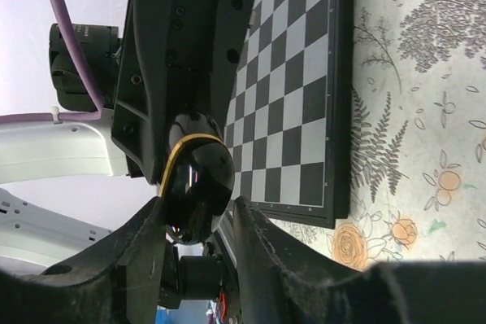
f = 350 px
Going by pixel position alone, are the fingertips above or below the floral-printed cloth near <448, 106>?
below
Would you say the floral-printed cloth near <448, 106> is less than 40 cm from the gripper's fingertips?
yes
